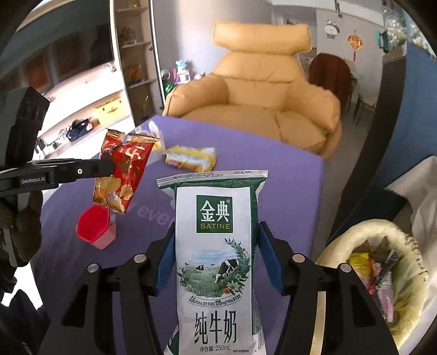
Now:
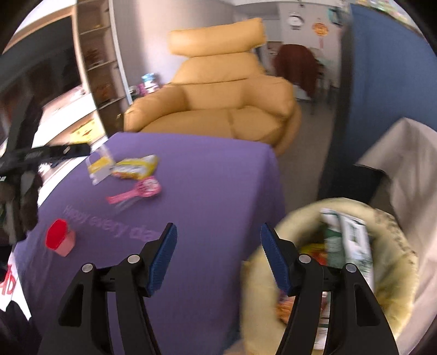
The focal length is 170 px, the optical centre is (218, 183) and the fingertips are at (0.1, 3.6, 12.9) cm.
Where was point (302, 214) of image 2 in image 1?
[358, 230]
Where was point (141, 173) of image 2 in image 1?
[203, 166]
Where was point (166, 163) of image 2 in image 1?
[223, 158]
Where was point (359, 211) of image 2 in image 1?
[395, 234]
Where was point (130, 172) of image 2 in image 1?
[189, 162]
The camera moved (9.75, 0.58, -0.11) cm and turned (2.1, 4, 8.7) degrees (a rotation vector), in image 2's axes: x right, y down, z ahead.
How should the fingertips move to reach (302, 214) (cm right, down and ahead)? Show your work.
Match in image 1: (358, 230)
Lens distortion: too large to triangulate
Estimated depth ≈ 19.8 cm
Right of the camera ≈ 10.8 cm
Down from the camera ≈ 4.0 cm
From the fingertips = (right, down, depth) − fingertips = (10.8, 4.0, 19.8) − (0.1, 3.6, 12.9) = (10.7, 0.4, 6.9) cm
Between the fingers? no
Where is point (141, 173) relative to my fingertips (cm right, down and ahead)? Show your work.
Match in image 1: (203, 166)
Lens distortion: too large to triangulate
Estimated depth ≈ 30.3 cm
Right of the camera ≈ -14.9 cm
Down from the camera ≈ -2.0 cm
From the fingertips = (right, down, depth) − fingertips = (-14.9, -2.0, 30.3) − (0.1, 3.6, 12.9) = (-15.0, -5.6, 17.4) cm
Between the fingers? no
